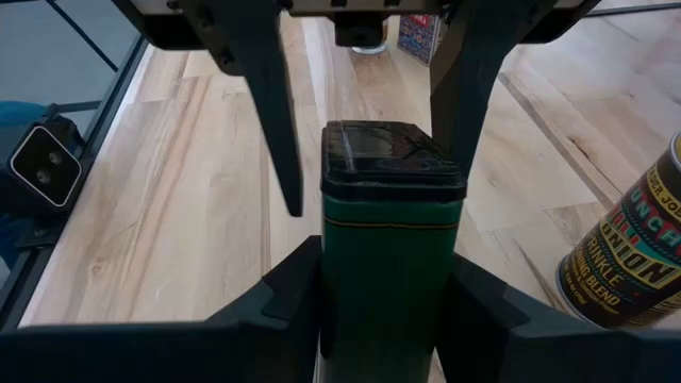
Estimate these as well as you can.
How far off is pixel (432,300) from whoever took this picture?
A: 69.2 centimetres
B: 16.1 centimetres
C: 33.4 centimetres
D: 7.8 centimetres
D
Need to know the nearer one: pixel (382,177) or pixel (269,66).
A: pixel (269,66)
B: pixel (382,177)
B
Distance from camera to pixel (555,134) minus distance to pixel (382,334): what is it?
A: 33.1 centimetres
B: 19.6 centimetres
B
How far is pixel (657,197) from where the picture was taken?
A: 13.1 centimetres
B: 20.4 centimetres
C: 8.4 centimetres
A
If I drew a straight line from pixel (382,177) to pixel (657,197), how long would it be?
A: 27.4 centimetres
B: 6.0 centimetres
C: 12.9 centimetres
C
For this image, determine the depth of pixel (273,42).
A: 7.0 centimetres
B: 10.7 centimetres
B
